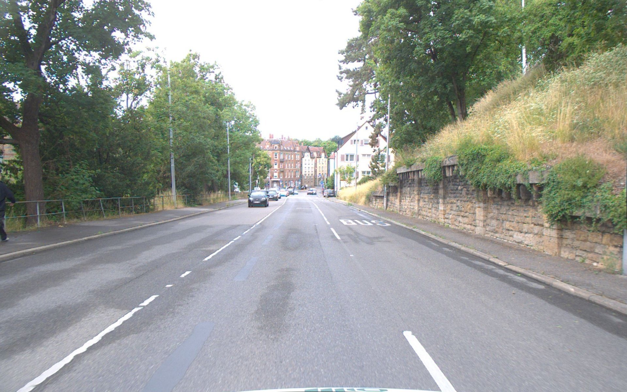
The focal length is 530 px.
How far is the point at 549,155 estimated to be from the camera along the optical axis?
13.4 meters

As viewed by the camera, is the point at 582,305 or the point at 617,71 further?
the point at 617,71

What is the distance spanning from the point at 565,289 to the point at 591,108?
24.9 feet

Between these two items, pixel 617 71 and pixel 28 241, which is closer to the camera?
pixel 28 241

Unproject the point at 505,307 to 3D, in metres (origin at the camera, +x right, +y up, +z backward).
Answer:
(2.54, -1.49, -7.16)

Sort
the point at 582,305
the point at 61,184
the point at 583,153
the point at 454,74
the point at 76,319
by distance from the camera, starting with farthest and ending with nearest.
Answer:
1. the point at 454,74
2. the point at 61,184
3. the point at 583,153
4. the point at 582,305
5. the point at 76,319

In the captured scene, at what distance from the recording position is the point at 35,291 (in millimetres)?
7862

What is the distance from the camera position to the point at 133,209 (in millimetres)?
29646

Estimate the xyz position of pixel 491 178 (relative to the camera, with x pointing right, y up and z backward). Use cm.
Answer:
(517, 40, -1576)

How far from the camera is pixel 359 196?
186 ft

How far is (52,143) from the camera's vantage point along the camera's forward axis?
2517 cm

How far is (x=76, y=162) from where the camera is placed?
24.5 metres

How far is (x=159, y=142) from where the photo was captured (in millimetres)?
30502

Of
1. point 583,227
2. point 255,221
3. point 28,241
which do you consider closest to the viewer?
point 583,227

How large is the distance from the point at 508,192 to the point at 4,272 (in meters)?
12.6

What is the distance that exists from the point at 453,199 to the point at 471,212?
8.00 ft

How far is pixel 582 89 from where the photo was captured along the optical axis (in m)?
18.1

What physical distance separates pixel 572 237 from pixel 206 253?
8351 mm

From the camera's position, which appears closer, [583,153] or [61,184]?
[583,153]

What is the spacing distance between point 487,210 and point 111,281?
483 inches

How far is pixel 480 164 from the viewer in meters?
16.8

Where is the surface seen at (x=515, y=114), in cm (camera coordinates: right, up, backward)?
(653, 249, -1752)

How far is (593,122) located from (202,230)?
13207 mm
